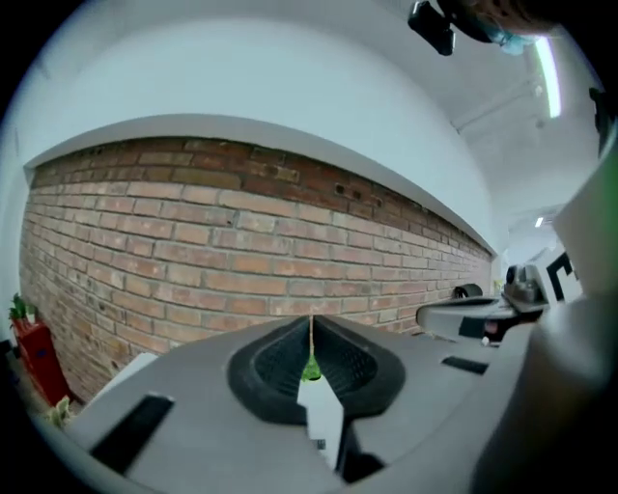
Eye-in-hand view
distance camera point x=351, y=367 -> Maybe 6.1cm.
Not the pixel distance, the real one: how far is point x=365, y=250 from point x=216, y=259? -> Roughly 48.2cm in a straight line.
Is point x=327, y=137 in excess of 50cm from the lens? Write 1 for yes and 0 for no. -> 0
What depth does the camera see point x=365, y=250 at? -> I'd estimate 51.0cm.
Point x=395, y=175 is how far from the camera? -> It's 42.4cm away.
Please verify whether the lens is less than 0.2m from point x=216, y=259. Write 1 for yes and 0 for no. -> 0
